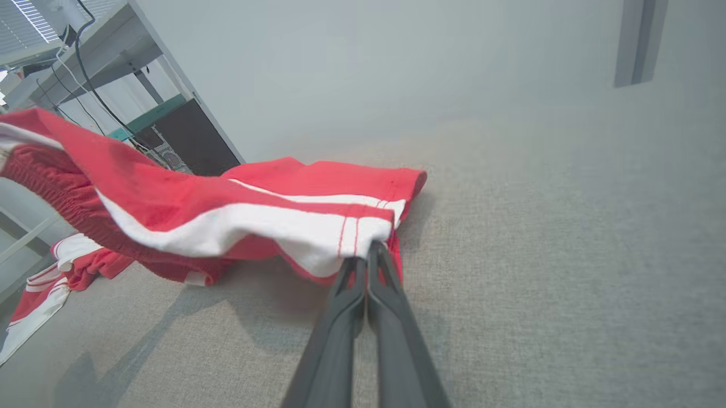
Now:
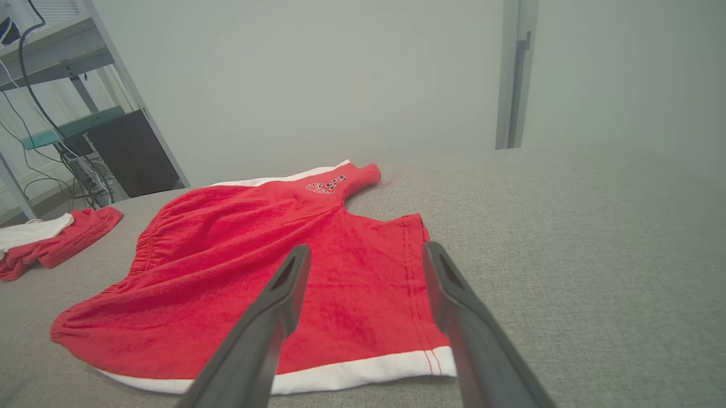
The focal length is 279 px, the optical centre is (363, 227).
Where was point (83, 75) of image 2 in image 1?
[145, 68]
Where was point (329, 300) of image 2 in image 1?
hidden
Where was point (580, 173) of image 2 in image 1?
out of view
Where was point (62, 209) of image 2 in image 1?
hidden
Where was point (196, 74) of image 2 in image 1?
[238, 47]
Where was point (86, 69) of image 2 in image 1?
[146, 62]
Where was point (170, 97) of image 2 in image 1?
[216, 77]
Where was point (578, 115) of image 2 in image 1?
out of view
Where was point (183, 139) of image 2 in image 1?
[235, 122]
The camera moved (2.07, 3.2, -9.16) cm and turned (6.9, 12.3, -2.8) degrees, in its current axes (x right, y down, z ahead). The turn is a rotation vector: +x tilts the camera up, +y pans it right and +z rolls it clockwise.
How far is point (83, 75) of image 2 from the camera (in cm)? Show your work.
In image 1: (145, 68)
Lens distortion: too large to triangulate
Depth by eye: about 122.2 cm
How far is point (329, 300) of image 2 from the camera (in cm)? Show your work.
In image 1: hidden, so can't triangulate
Depth by eye: about 21.9 cm
